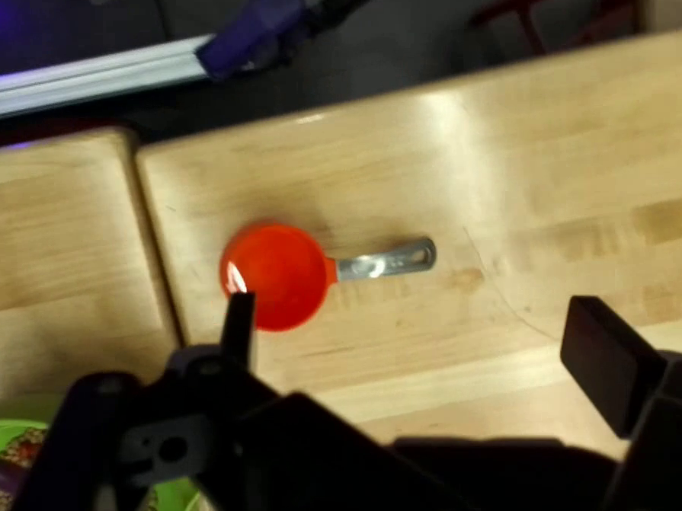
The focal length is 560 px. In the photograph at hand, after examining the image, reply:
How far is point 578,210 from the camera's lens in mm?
371

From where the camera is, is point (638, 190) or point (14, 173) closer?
point (14, 173)

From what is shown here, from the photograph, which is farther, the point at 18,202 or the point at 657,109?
the point at 657,109

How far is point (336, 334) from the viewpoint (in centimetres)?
37.0

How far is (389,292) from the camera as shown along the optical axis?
0.37 meters

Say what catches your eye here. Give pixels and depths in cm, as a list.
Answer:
- orange-red measuring cup [287, 284]: 34.5 cm

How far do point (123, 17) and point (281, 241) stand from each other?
22.3cm

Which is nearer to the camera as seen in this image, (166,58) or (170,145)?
(170,145)

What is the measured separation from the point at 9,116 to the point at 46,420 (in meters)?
0.24

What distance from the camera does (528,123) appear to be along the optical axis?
1.177 feet

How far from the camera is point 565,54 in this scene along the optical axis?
0.36m

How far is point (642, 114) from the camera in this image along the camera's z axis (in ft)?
1.20

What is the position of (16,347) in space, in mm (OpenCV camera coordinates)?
(-212, 60, 354)

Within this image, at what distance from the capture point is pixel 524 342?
0.38m

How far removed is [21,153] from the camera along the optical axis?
335 mm

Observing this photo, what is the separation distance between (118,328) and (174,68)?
18.6cm

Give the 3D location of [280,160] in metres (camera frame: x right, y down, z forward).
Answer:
(-0.038, -0.060, 0.349)

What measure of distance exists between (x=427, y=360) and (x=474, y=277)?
0.210ft
